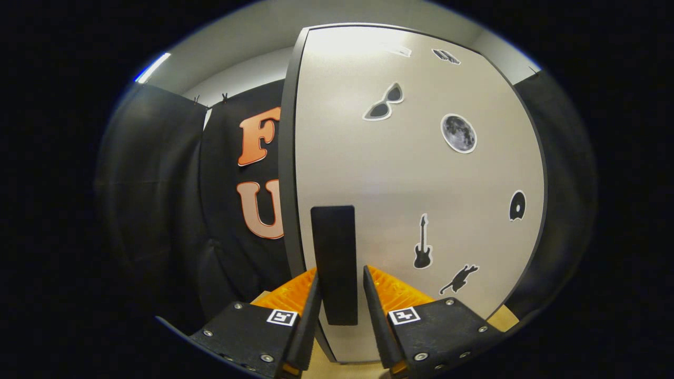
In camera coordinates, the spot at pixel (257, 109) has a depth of 72 cm.
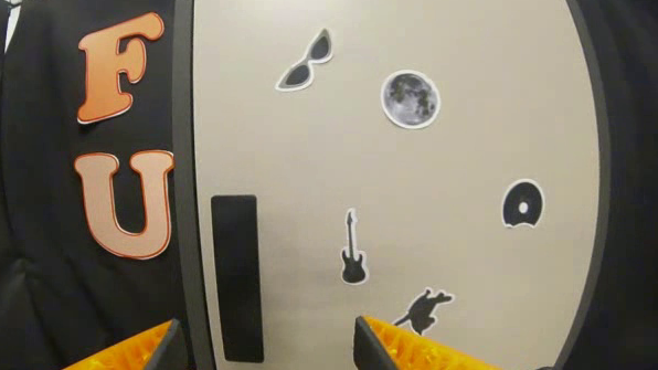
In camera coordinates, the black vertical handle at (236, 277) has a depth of 25 cm.
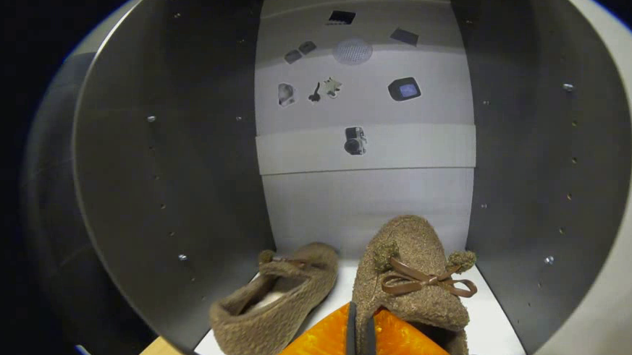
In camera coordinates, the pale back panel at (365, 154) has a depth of 34 cm.
